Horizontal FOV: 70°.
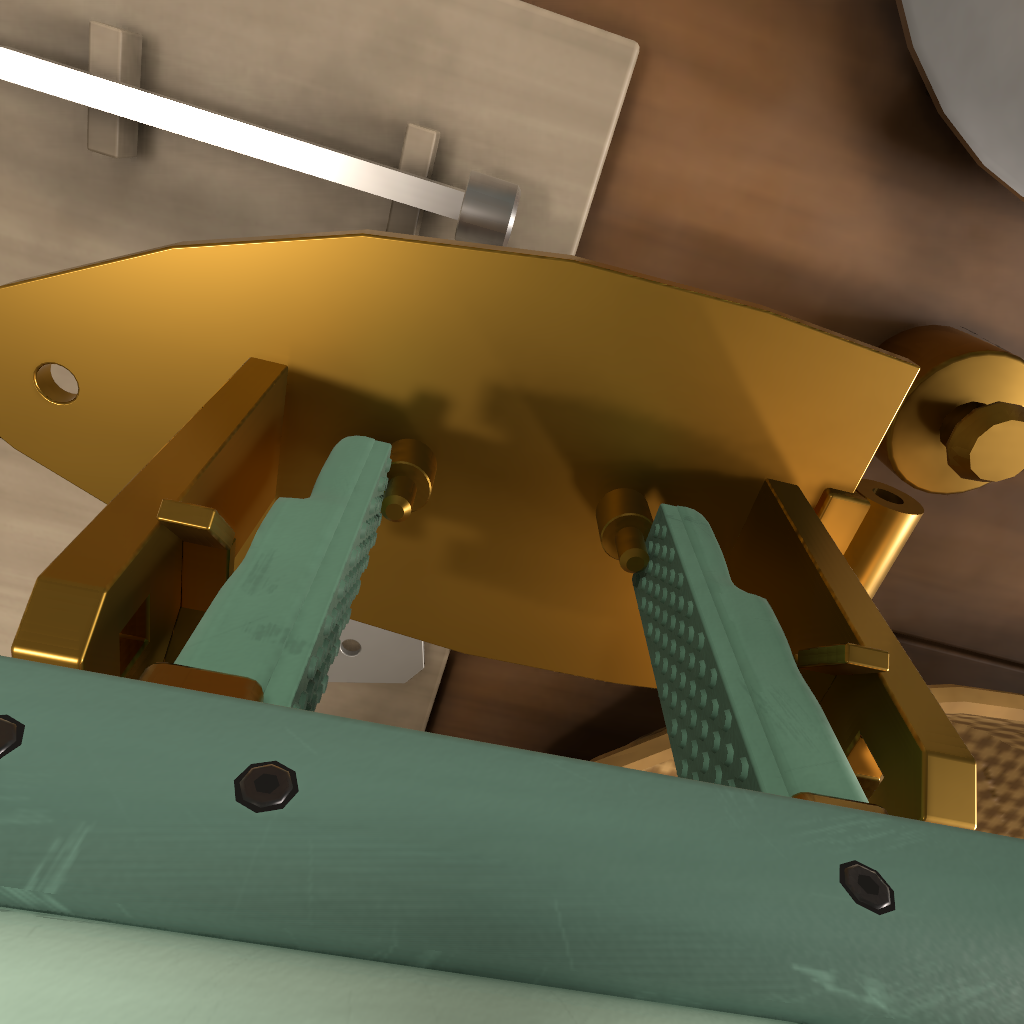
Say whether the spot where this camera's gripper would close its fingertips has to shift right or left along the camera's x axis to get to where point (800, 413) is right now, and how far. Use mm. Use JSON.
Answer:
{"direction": "right", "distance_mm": 60}

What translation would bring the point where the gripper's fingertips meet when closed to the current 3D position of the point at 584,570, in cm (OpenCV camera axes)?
(1.6, 1.4, 2.1)

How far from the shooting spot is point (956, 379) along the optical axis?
0.697 ft

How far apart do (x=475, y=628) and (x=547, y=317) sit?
0.079m

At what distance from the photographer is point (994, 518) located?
10.67 inches

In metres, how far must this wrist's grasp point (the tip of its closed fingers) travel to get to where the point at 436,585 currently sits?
0.035

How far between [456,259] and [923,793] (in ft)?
0.379

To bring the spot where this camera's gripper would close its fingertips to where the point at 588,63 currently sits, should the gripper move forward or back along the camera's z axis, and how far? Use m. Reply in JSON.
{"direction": "forward", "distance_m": 0.041}

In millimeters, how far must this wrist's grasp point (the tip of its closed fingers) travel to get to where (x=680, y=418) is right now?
40

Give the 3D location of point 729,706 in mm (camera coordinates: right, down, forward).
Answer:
(30, 27, 100)

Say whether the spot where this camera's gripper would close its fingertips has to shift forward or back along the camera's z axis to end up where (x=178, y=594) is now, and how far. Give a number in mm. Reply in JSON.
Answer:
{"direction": "back", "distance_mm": 41}

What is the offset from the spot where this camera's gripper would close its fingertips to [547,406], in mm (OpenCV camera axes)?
(6, -23, 1)

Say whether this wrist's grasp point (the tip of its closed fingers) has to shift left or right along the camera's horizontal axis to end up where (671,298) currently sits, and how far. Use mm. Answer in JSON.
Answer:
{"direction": "right", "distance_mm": 30}

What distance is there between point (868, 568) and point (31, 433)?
0.188m

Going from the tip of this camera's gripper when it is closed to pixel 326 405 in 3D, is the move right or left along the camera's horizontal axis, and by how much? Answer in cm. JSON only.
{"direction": "left", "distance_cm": 4.0}

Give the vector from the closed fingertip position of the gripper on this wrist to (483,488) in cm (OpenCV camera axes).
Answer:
(-0.8, -0.6, 1.1)

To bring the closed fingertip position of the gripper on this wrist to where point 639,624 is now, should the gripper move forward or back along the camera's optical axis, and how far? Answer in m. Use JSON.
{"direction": "forward", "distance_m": 0.029}

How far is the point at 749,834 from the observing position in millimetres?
64

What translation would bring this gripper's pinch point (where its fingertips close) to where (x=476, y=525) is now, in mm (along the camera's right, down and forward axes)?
(-9, 3, 15)

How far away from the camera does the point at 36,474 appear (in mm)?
249
